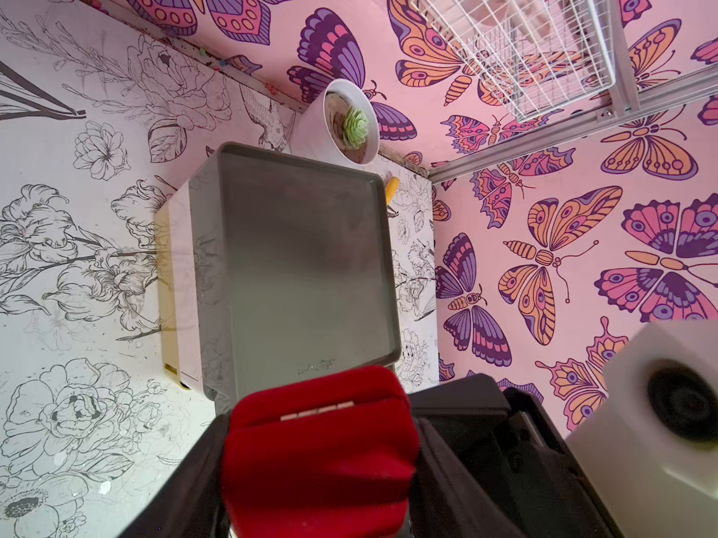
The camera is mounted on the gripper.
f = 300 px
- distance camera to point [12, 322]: 10.1 inches
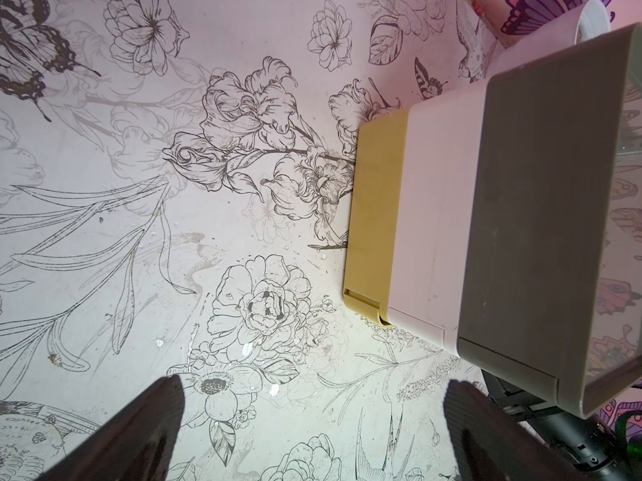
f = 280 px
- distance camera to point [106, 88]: 8.1 inches
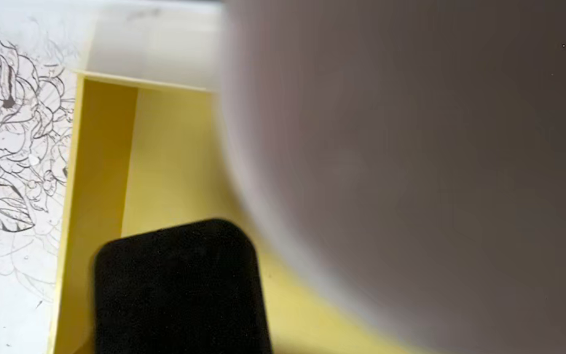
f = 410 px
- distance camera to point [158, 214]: 8.0 inches
